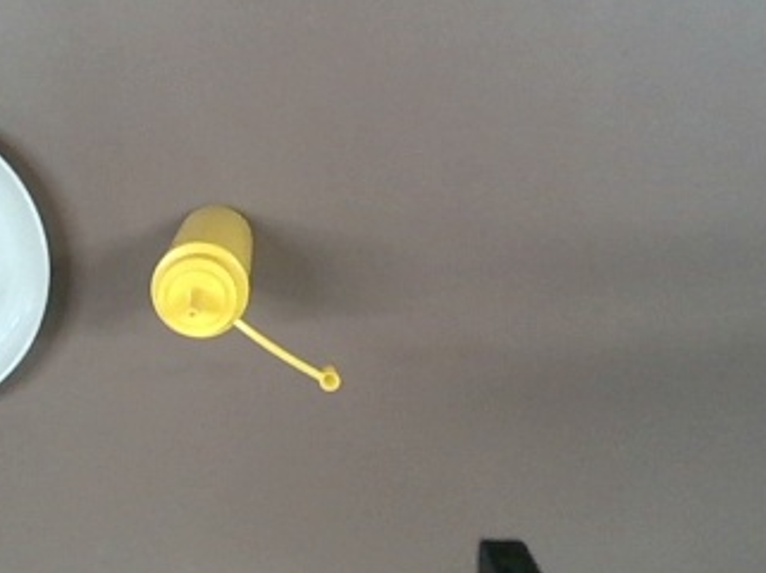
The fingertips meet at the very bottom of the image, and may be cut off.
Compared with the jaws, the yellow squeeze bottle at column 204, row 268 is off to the left.
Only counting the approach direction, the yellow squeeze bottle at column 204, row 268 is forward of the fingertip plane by 11.0 inches.
